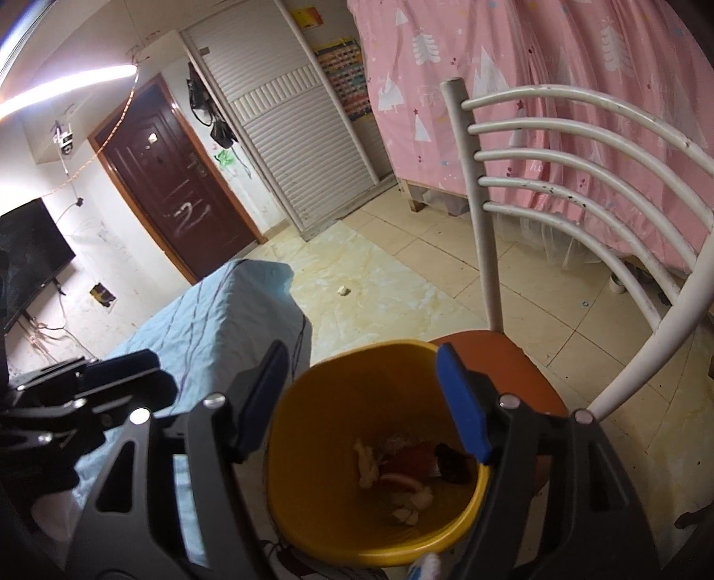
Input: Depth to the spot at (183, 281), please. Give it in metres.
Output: 2.357
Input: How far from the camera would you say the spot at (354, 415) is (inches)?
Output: 14.0
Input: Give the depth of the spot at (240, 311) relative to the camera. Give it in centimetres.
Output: 28.9
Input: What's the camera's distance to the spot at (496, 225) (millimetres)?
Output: 1162
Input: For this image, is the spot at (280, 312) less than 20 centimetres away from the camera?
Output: No.
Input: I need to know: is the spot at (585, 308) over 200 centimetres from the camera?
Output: No.
